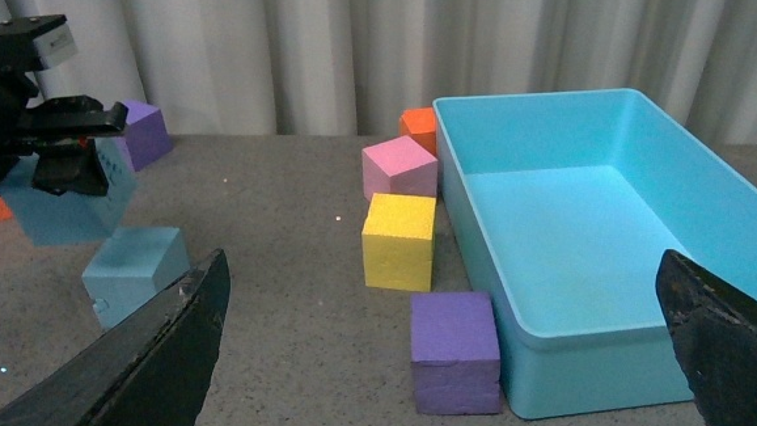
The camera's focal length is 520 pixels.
Q1. What's the distance between the gripper's fingertips and the yellow cube?
[a] 0.609 meters
[b] 0.340 meters
A1. [b] 0.340 meters

